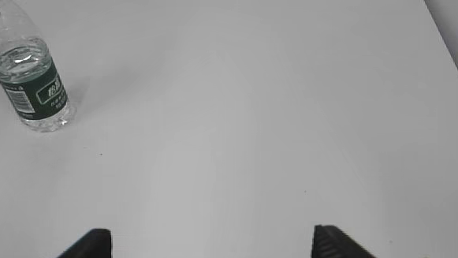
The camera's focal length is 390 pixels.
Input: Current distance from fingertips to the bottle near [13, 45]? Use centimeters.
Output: Measured from the fingertips, the bottle near [13, 45] is 34.7 centimeters away.
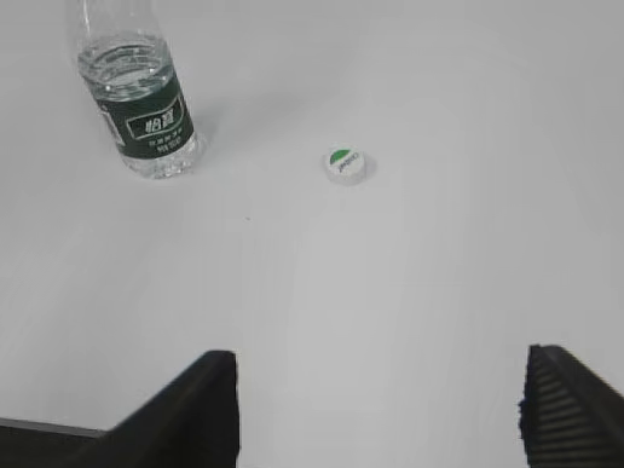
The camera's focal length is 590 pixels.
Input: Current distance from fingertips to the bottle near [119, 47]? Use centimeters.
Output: Measured from the fingertips, the bottle near [119, 47] is 34.3 centimeters away.
